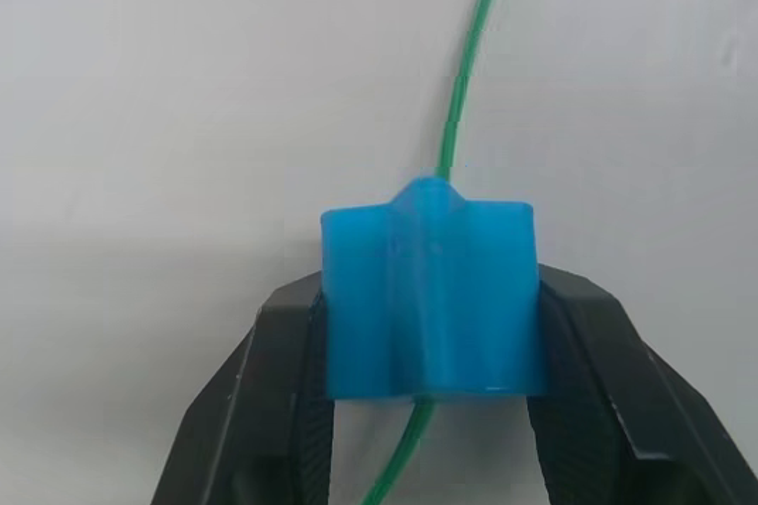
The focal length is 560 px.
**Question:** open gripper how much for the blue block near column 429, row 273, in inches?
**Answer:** about 1.2 in

